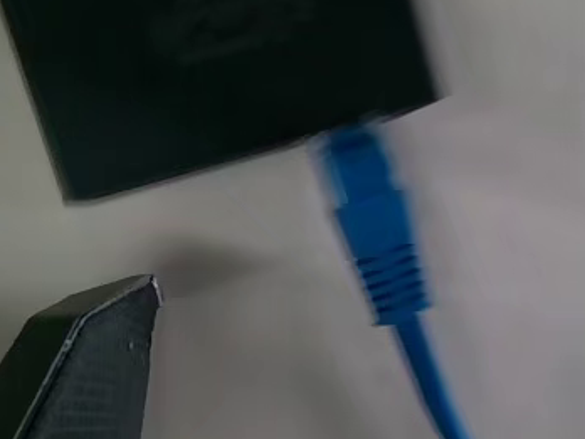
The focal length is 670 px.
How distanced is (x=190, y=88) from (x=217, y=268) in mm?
29

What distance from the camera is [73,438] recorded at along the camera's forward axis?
6.9cm

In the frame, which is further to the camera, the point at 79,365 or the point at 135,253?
the point at 135,253

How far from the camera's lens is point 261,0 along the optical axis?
0.095 metres

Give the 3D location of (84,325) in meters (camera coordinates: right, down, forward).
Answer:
(-0.023, 0.012, 0.075)

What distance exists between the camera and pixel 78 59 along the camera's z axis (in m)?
0.094

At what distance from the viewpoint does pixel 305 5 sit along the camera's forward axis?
96mm

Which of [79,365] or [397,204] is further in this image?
[397,204]

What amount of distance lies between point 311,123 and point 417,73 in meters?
0.018

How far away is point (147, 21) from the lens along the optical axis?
94 millimetres

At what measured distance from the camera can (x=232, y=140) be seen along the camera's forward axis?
96 millimetres

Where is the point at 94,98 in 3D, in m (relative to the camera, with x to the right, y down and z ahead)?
(-0.027, -0.017, 0.094)

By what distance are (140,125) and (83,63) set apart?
0.036 ft

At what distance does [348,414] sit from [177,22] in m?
0.067

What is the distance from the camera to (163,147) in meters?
0.095

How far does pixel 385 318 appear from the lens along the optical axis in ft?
0.329
